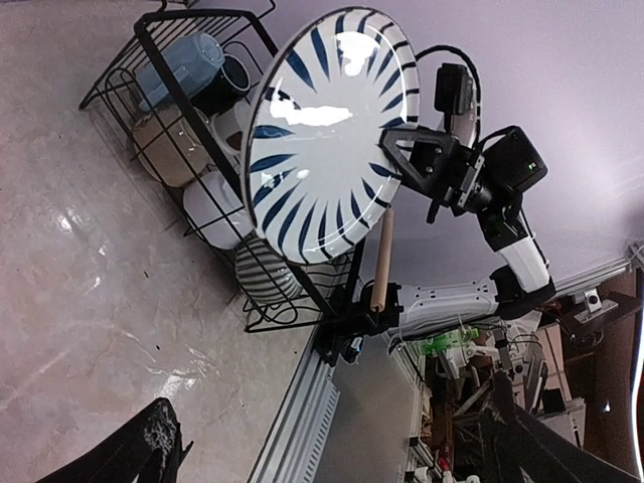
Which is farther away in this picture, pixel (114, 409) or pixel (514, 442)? pixel (114, 409)
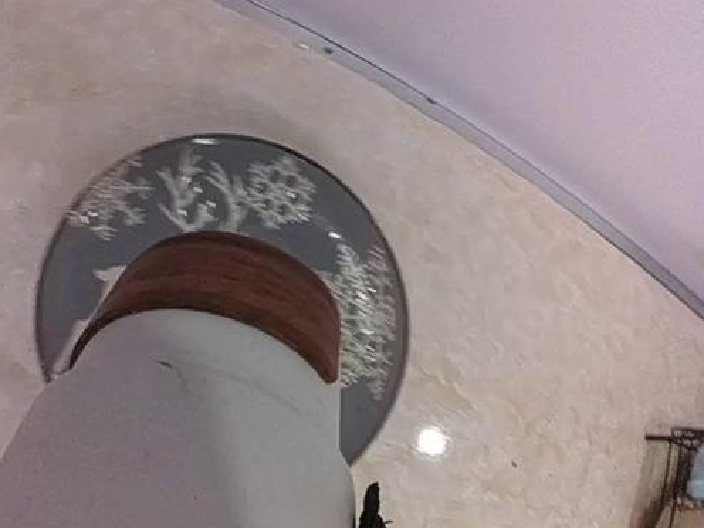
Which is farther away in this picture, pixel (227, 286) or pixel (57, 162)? pixel (57, 162)
